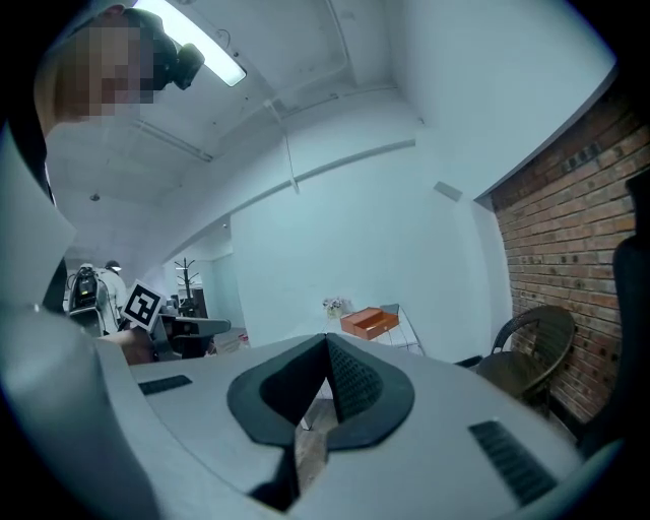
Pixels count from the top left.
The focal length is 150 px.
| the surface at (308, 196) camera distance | 1.47 m. |
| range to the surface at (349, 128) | 1.30 m. |
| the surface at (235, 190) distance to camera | 1.76 m. |
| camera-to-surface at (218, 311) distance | 4.12 m. |
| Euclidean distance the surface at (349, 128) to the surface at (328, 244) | 1.24 m. |
